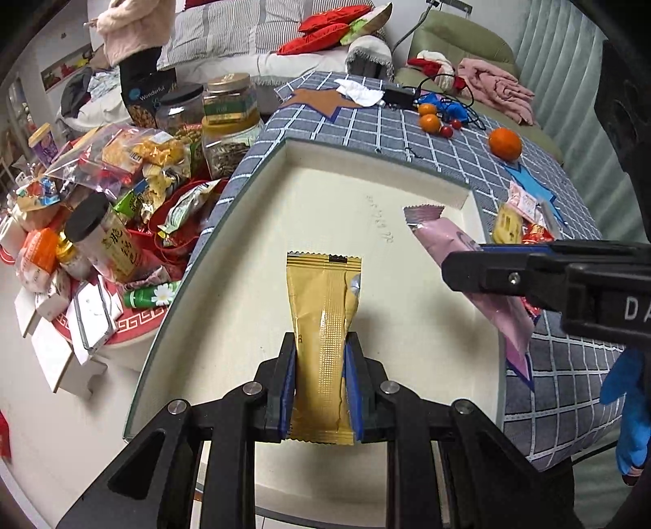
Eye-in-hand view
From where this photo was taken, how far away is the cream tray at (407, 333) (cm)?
16.2 centimeters
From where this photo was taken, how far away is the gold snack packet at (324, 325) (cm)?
11.2 centimeters
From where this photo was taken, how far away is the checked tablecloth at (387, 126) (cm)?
33.0 centimeters
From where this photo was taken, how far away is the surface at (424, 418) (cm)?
6.1 centimeters
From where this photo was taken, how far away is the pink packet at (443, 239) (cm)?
11.0 centimeters
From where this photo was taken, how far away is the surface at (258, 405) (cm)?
7.2 centimeters
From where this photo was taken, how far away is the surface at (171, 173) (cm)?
40.1 centimeters
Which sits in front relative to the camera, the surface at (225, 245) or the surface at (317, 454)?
the surface at (317, 454)
